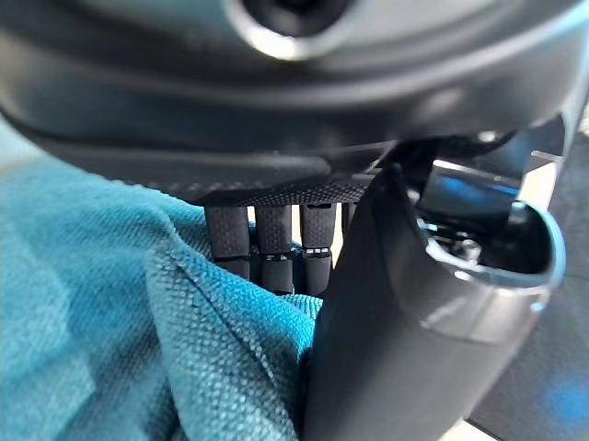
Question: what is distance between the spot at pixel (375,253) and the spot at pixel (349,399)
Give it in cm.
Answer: 3.6

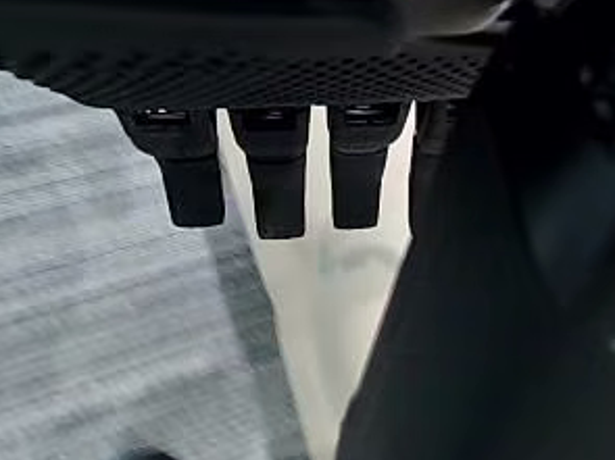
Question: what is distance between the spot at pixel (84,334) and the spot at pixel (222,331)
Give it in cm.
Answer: 13.2

